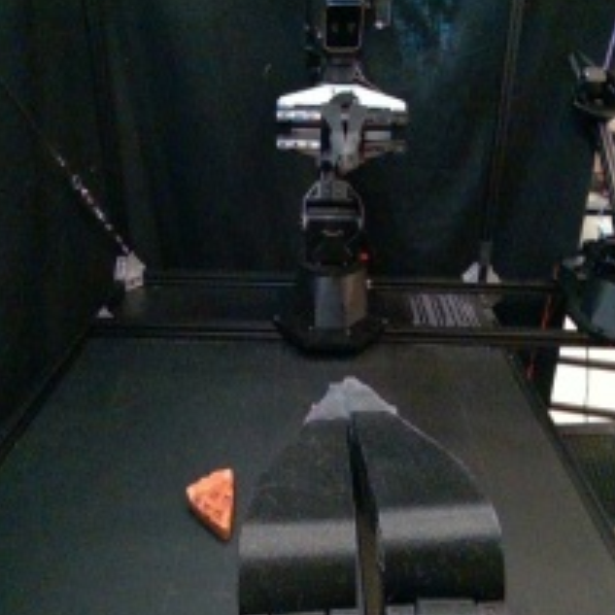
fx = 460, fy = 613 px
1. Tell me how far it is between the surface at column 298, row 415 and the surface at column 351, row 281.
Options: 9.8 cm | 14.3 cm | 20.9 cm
20.9 cm
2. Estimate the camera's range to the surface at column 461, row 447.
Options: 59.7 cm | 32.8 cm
59.7 cm
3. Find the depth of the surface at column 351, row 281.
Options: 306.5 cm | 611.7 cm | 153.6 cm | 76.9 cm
76.9 cm
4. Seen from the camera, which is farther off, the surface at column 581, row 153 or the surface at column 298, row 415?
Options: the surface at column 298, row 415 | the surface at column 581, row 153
the surface at column 581, row 153
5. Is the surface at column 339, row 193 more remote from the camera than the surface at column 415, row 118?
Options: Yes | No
No
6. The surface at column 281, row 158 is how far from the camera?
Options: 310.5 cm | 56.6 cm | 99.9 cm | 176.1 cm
99.9 cm
